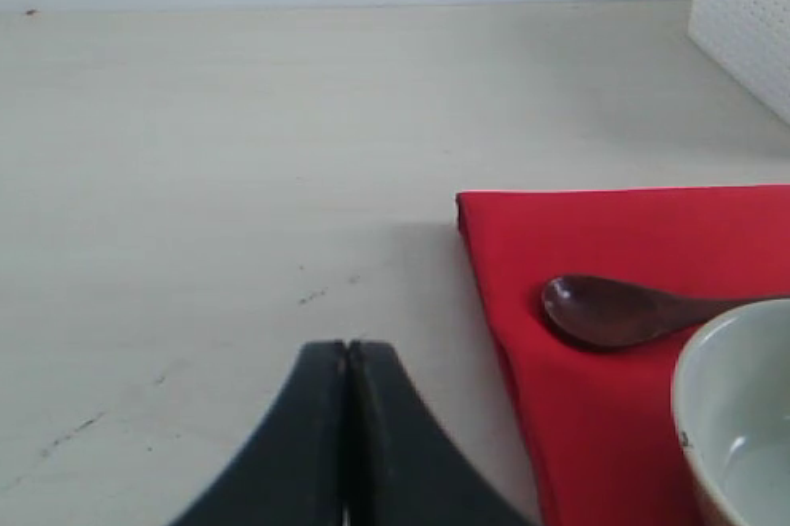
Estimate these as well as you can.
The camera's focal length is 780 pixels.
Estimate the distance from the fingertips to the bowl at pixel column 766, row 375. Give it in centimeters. 23.2 cm
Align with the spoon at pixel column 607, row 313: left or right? Right
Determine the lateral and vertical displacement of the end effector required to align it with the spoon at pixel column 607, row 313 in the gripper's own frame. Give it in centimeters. 11.5 cm to the right, 10.2 cm down
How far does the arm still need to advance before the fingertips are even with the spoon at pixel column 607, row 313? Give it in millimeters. 207 mm
